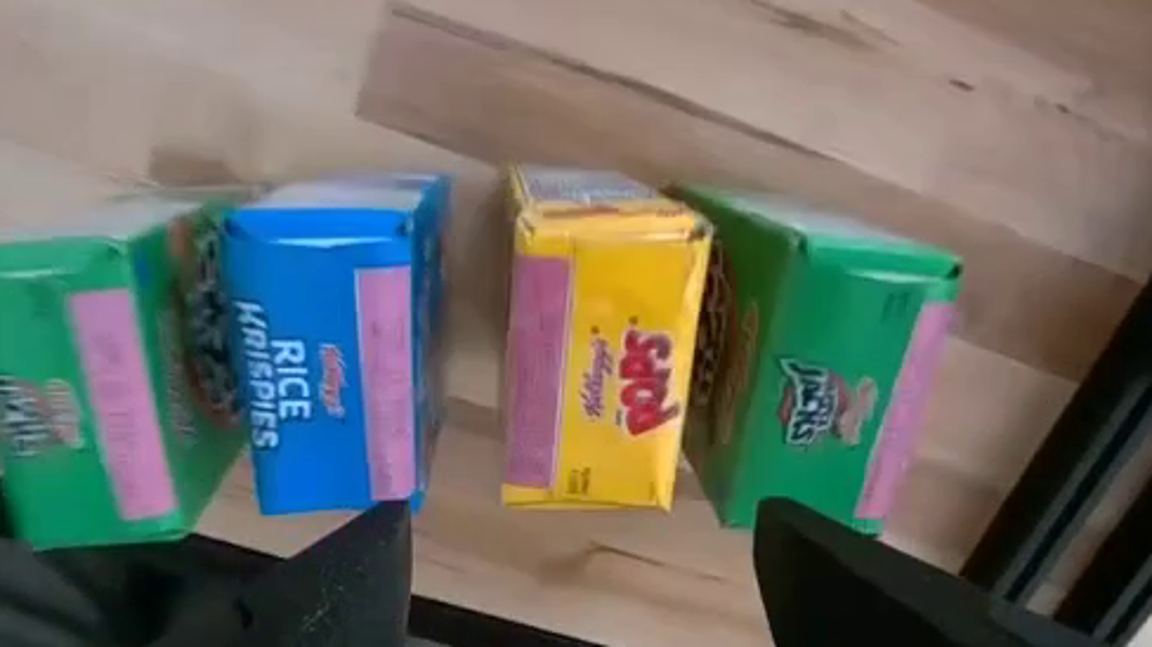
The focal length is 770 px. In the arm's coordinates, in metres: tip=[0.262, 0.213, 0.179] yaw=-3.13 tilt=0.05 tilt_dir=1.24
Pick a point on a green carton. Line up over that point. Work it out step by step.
Green carton: pixel (827, 291)
Where the gripper would land: (573, 364)
Gap right in the picture ≈ 0.054 m
Gap up in the picture ≈ 0.016 m
Picture right, in the arm's axes = (cos(yaw), sin(yaw)) = (cos(-3.13), sin(-3.13)) = (-1.000, -0.012)
Picture up, in the arm's axes = (-sin(yaw), cos(yaw)) = (0.012, -1.000)
Move = gap right × picture right + gap up × picture up = 0.054 × (-1.000, -0.012) + 0.016 × (0.012, -1.000) = (-0.054, -0.017) m
Goal = tip + move = (0.262, 0.213) + (-0.054, -0.017) = (0.208, 0.196) m
Length of the move = √((-0.054)² + (-0.017)²) = 0.057 m
Lined up before the move (within 0.02 m)? 0.057 ≥ 0.02, so no
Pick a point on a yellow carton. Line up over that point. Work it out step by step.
Yellow carton: pixel (612, 244)
Where the gripper would land: (573, 364)
Gap right in the picture ≈ 0.008 m
Gap up in the picture ≈ 0.026 m
Picture right, in the arm's axes = (cos(yaw), sin(yaw)) = (cos(-3.13), sin(-3.13)) = (-1.000, -0.012)
Picture up, in the arm's axes = (-sin(yaw), cos(yaw)) = (0.012, -1.000)
Move = gap right × picture right + gap up × picture up = 0.008 × (-1.000, -0.012) + 0.026 × (0.012, -1.000) = (-0.008, -0.026) m
Goal = tip + move = (0.262, 0.213) + (-0.008, -0.026) = (0.254, 0.187) m
Length of the move = √((-0.008)² + (-0.026)²) = 0.027 m
Lined up before the move (within 0.02 m)? 0.027 ≥ 0.02, so no
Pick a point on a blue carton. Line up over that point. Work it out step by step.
Blue carton: pixel (334, 242)
Where the gripper would land: (573, 364)
Gap right in the picture ≈ -0.050 m
Gap up in the picture ≈ 0.027 m
Picture right, in the arm's axes = (cos(yaw), sin(yaw)) = (cos(-3.13), sin(-3.13)) = (-1.000, -0.012)
Picture up, in the arm's axes = (-sin(yaw), cos(yaw)) = (0.012, -1.000)
Move = gap right × picture right + gap up × picture up = -0.050 × (-1.000, -0.012) + 0.027 × (0.012, -1.000) = (0.050, -0.026) m
Goal = tip + move = (0.262, 0.213) + (0.050, -0.026) = (0.312, 0.187) m
Length of the move = √(0.050² + (-0.026)²) = 0.056 m
Lined up before the move (within 0.02 m)? 0.056 ≥ 0.02, so no
